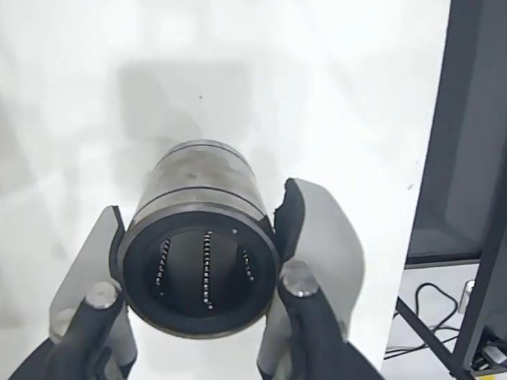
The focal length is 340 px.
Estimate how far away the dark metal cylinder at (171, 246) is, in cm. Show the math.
Physical span ≈ 4.5 cm
Edge pixels: (118, 259), (269, 223)
Span in pixels = √((269 - 118)² + (259 - 223)²) = 155 px
Depth = focal length × physical span / span in pixels = 340 × 4.5 / 155 = 9.9 cm
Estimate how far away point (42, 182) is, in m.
0.193
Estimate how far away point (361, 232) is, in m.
0.223
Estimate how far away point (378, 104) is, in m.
0.189
